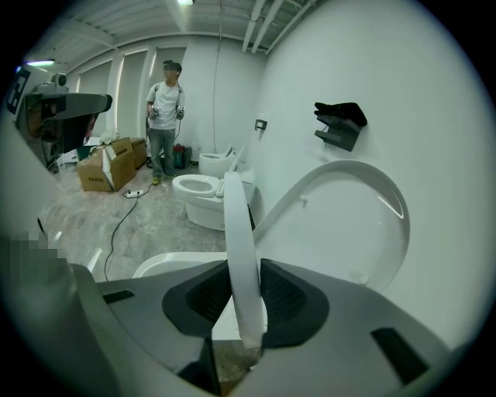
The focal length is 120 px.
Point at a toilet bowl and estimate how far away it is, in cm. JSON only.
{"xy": [212, 164], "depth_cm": 170.1}
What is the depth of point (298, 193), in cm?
35.2
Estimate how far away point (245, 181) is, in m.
0.85
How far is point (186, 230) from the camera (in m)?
1.05
